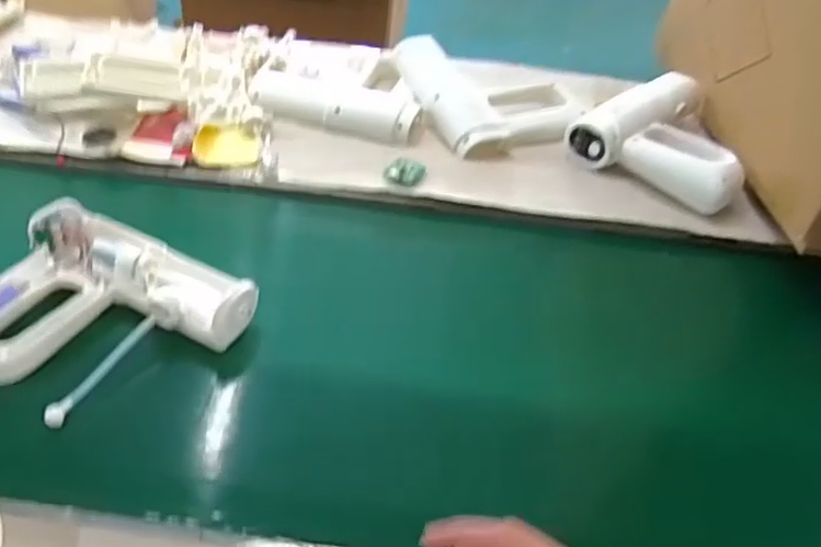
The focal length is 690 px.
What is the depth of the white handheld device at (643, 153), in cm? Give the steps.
Opposite edges: (640, 83), (713, 216)
Actual size ≈ 17.6 cm
Size in the image = √((713 − 640)² + (216 − 83)²) = 152 px
Depth = focal length × actual size ÷ size in the image = 690 × 17.6 ÷ 152 = 79.9 cm
